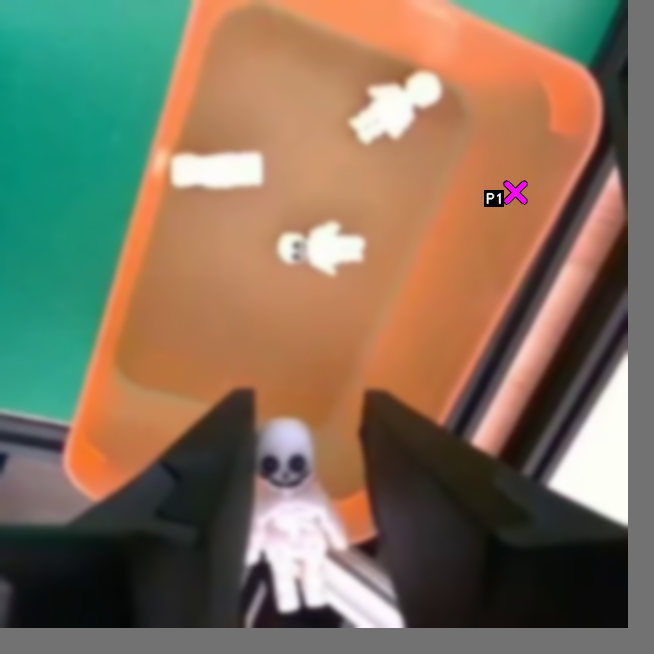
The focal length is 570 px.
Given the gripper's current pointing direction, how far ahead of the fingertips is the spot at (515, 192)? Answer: Along where the gripper points, the separation between its tips and the spot at (515, 192) is 0.107 meters.
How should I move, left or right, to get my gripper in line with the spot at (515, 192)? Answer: To bring the tool in line with the spot at (515, 192), nudge it right.
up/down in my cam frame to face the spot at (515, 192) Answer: As shown by the wrist cam, the gripper reaches the spot at (515, 192) in aim by moving up.
